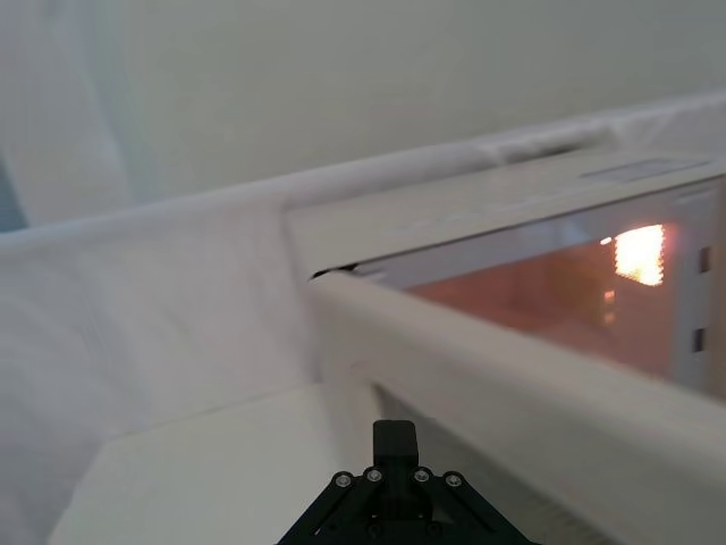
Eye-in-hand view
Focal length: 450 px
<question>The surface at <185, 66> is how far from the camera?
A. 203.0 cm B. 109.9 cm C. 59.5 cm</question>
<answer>C.</answer>
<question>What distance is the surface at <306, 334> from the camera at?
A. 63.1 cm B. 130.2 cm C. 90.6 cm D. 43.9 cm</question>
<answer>A.</answer>
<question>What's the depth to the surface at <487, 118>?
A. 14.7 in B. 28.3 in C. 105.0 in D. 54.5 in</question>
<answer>B.</answer>
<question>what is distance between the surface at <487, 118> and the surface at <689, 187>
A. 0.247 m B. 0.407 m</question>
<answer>B.</answer>
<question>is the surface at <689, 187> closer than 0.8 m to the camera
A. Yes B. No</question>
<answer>A.</answer>
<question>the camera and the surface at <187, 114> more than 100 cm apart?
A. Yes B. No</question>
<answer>B.</answer>
